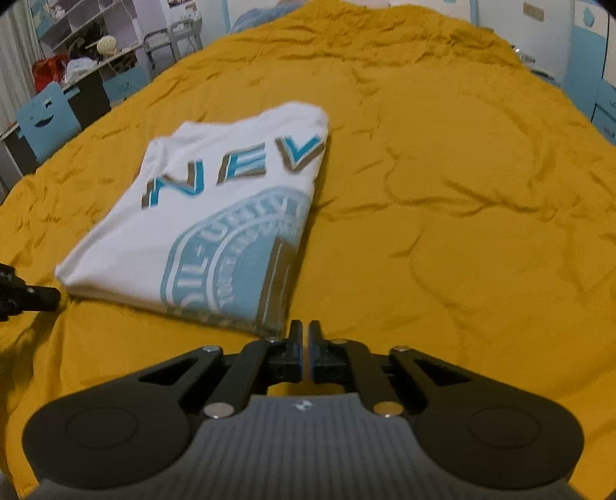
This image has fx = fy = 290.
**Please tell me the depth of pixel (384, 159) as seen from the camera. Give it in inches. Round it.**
12 in

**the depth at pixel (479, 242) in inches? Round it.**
8 in

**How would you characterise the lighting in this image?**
Bright and fairly even.

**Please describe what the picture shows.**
A folded white garment with blue and brown lettering lies on a wrinkled mustard-yellow cover, with a black gripper in the foreground and furniture in the background.

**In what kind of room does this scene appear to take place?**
The scene appears to take place in a bedroom.

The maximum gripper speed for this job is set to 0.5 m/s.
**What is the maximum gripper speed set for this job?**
0.5 m/s.

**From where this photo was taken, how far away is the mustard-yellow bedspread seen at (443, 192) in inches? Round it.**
10 in

